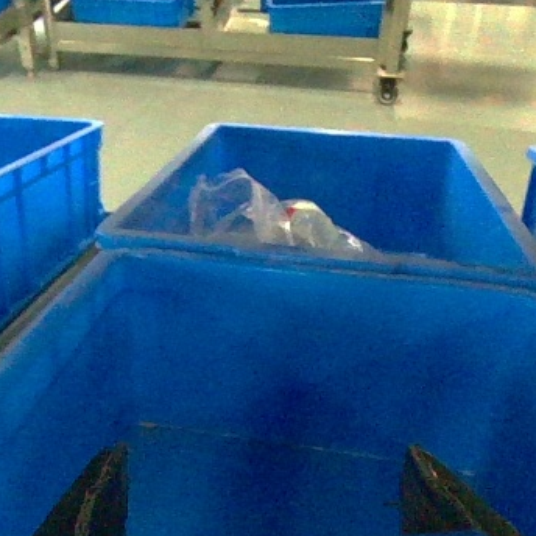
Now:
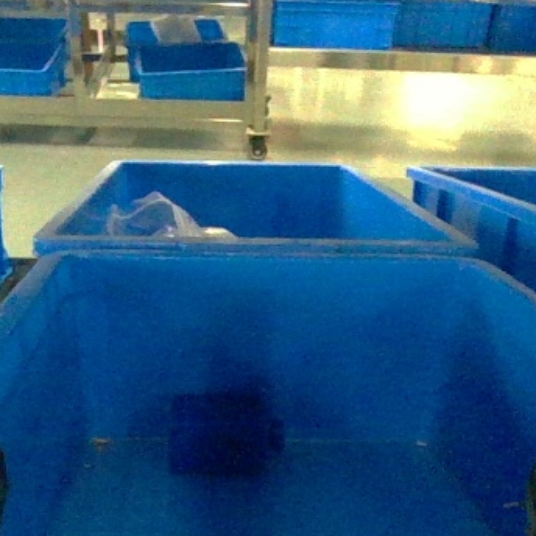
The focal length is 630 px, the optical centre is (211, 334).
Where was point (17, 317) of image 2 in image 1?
[53, 332]
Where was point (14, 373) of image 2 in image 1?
[44, 386]
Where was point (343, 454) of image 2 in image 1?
[379, 473]
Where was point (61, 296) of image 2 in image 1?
[113, 296]
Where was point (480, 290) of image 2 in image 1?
out of view
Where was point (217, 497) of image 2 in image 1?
[243, 502]
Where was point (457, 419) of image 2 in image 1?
[501, 460]
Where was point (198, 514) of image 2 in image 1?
[221, 517]
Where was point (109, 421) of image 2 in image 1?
[157, 409]
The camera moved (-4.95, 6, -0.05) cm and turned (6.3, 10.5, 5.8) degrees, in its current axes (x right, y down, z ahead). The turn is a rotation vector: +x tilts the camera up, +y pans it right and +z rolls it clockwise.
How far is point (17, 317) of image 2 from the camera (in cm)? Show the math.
In image 1: (53, 332)
Lens distortion: small
Corrected for the turn = (53, 332) rotated by (-6.3, -10.5, -5.8) degrees = (-74, 427)
Shift in y = 427 - 317 = 110 px
Pixels from centre = 427 - 334 = 93 px
Depth = (focal length * move down - pixels from centre * move ahead) / shift = (630 * 6 - 93 * (-0.05)) / 110 = (3780 - (-4.65)) / 110 = 3784.65 / 110 = 34.4 cm
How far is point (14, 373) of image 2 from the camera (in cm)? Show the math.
In image 1: (44, 386)
Lens distortion: small
Corrected for the turn = (44, 386) rotated by (-6.3, -10.5, -5.8) degrees = (-81, 487)
Shift in y = 487 - 373 = 114 px
Pixels from centre = 487 - 334 = 153 px
Depth = (focal length * move down - pixels from centre * move ahead) / shift = (630 * 6 - 153 * (-0.05)) / 114 = (3780 - (-7.65)) / 114 = 3787.65 / 114 = 33.2 cm
